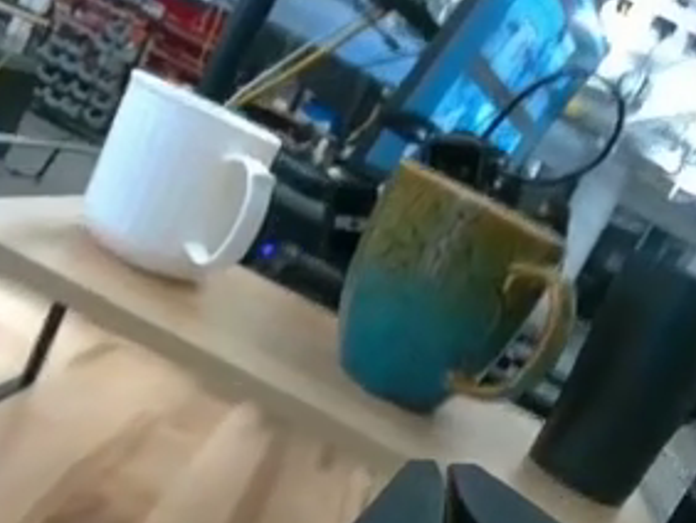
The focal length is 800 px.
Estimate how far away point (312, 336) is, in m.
0.478
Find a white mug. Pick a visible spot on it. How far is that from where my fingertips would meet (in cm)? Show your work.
Where the fingertips would meet: at (446, 495), depth ≈ 11.0 cm
White mug: at (181, 176), depth ≈ 40.6 cm
Ahead = object depth − fingertip depth = 40.6 − 11.0 = 29.6 cm
Right of the fingertips ≈ -10.7 cm
Down from the fingertips ≈ -11.0 cm
Total distance = √(ahead² + right² + down²) = √(29.6² + (-10.7)² + (-11.0)²) = 33.3 cm
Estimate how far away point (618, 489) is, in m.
0.462
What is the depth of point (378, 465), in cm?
37.5
